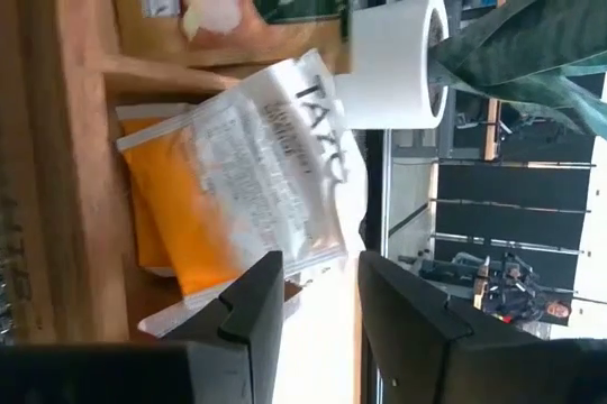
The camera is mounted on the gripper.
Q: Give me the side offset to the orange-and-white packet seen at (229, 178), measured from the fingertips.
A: 3.1 cm left.
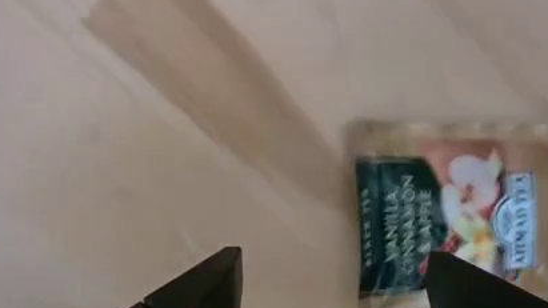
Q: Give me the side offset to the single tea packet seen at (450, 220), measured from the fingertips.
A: 3.8 cm right.
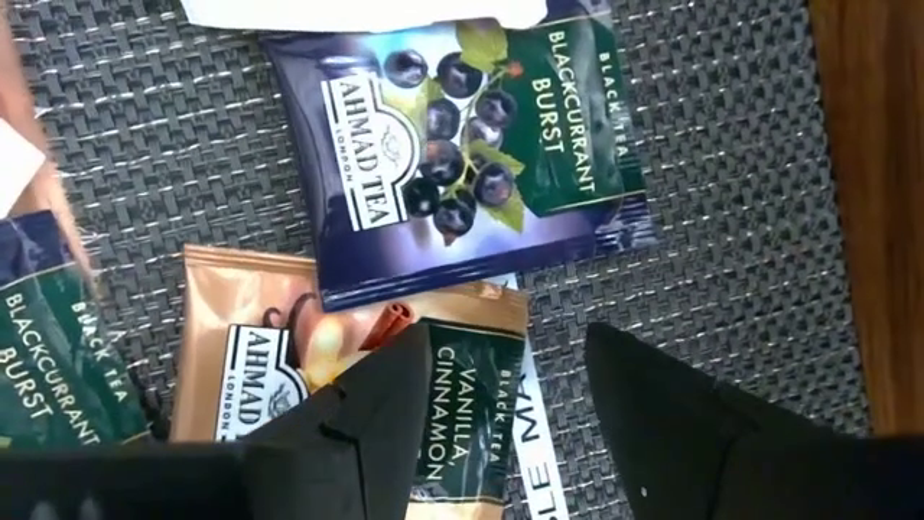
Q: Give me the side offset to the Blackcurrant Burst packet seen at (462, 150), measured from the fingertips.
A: 1.2 cm left.
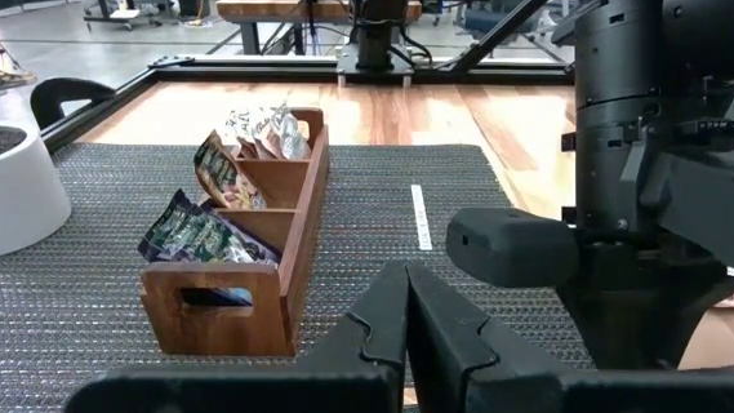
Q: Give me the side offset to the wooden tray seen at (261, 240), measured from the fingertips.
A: 9.4 cm left.
